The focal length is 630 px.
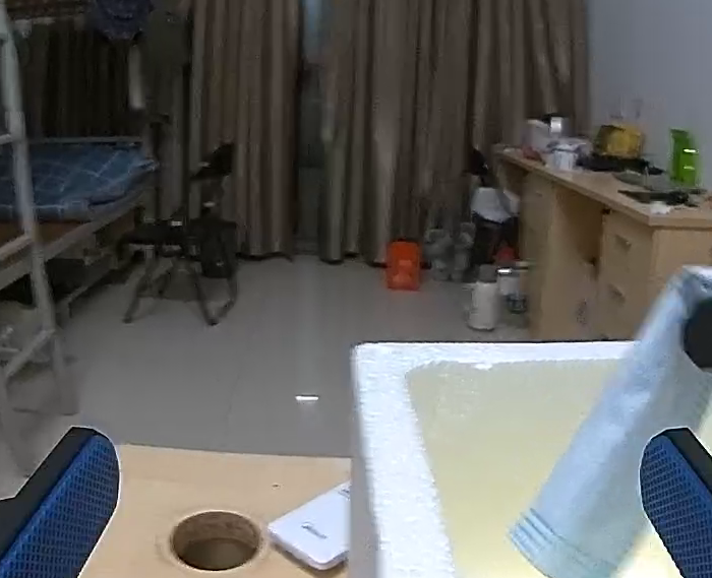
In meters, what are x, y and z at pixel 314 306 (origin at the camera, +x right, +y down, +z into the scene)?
(-0.193, 0.082, 2.947)

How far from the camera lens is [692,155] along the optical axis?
2.153 metres

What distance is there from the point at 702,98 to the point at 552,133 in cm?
79.4

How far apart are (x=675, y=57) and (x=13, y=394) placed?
290.9cm

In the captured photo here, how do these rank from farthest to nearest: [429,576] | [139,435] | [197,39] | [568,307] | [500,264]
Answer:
[197,39] → [500,264] → [568,307] → [139,435] → [429,576]

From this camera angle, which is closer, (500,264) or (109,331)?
(109,331)

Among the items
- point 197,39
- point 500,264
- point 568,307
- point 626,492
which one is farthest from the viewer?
point 197,39

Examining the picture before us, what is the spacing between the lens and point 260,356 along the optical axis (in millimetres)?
2401

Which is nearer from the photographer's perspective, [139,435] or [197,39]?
[139,435]

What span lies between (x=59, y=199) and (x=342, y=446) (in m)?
1.750

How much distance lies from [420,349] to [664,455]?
162 millimetres

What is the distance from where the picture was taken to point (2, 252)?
1.486m

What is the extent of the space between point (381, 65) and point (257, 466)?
10.365ft

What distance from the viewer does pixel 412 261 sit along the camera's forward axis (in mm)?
3217

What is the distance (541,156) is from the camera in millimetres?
2707

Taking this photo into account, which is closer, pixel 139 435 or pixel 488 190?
pixel 139 435

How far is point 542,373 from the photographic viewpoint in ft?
0.831

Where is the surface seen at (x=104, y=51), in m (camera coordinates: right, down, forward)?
(-1.496, -1.376, 3.288)

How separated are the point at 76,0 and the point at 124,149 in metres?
0.908

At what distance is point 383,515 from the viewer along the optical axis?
0.497ft

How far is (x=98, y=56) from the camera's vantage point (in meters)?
3.298

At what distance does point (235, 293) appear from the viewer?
3070mm

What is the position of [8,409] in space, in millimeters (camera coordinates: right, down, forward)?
(-910, 328, 1445)
